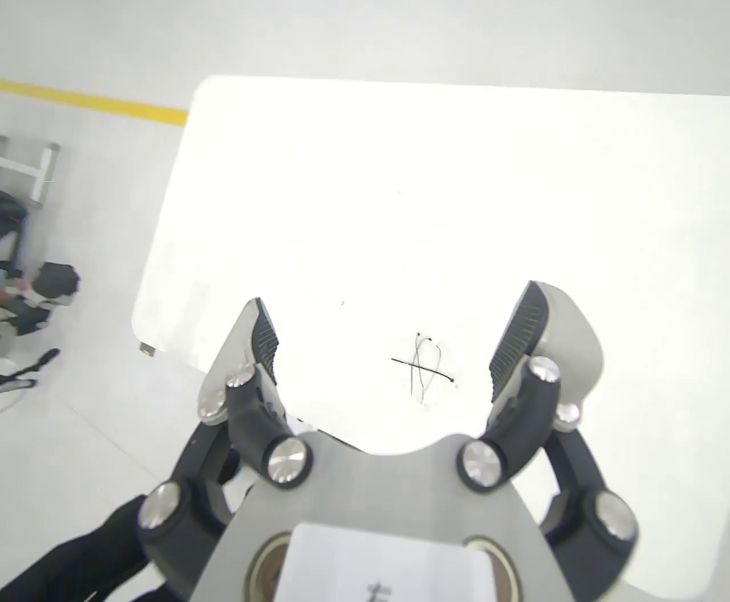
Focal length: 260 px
The camera depth at the table near (512,188) is 36.7 centimeters.
The distance from the camera to the spot at (479,391) is 35.7 centimeters.
The distance from the camera to the spot at (614,508) is 6.0 centimeters.
The camera's distance to the spot at (253,108) comes out to 51.5 centimeters.
